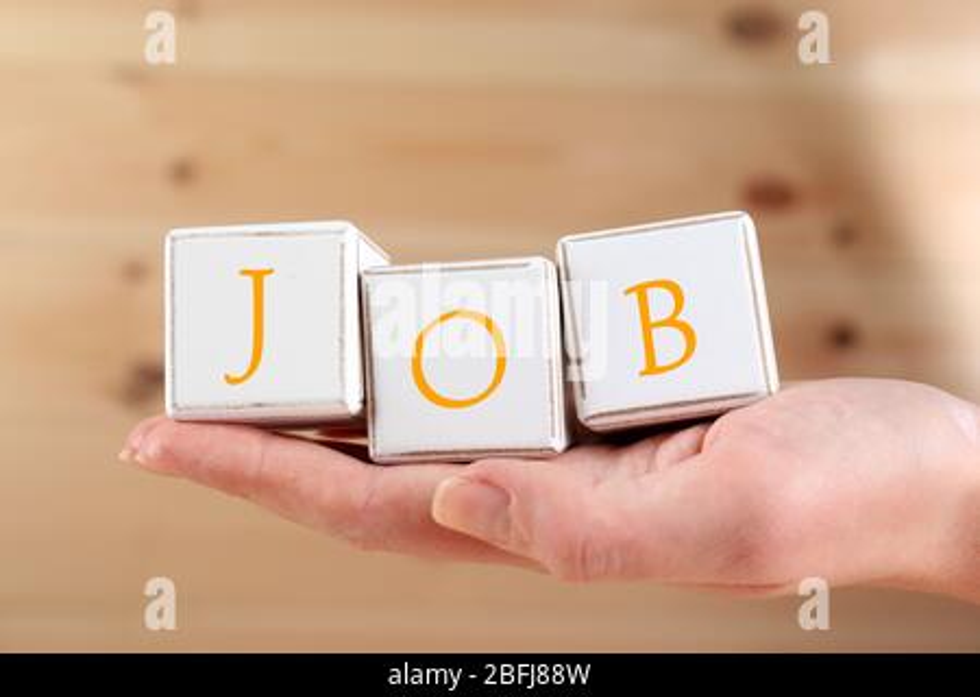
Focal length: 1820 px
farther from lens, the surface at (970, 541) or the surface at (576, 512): surface at (970, 541)
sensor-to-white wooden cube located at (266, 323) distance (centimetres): 38.6
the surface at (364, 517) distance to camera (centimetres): 35.9
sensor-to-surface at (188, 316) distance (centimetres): 39.0
